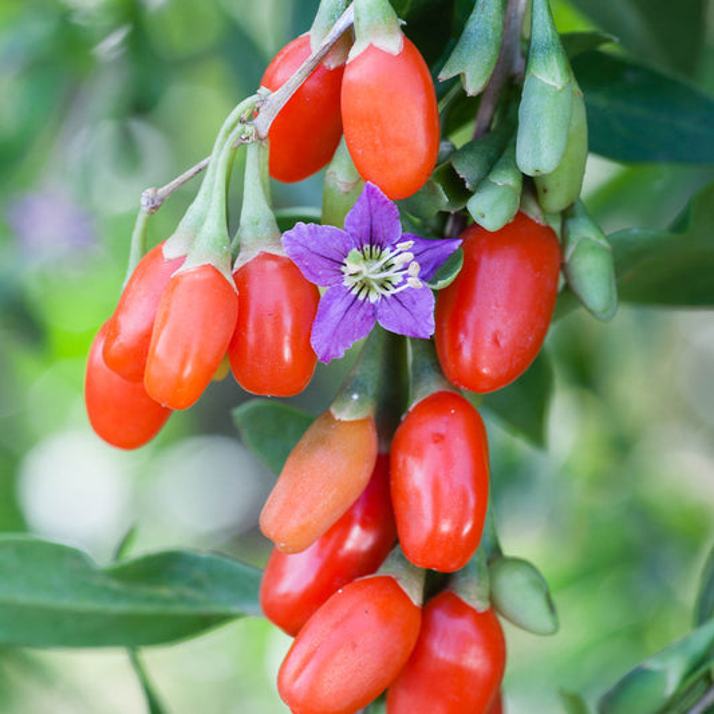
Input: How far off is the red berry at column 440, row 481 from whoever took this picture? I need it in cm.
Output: 14.9
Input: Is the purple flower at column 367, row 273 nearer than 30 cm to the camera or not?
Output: Yes
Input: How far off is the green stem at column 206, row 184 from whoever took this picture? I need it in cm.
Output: 14.9
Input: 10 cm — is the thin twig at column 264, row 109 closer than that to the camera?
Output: No
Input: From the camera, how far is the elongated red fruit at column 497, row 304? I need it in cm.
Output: 15.1
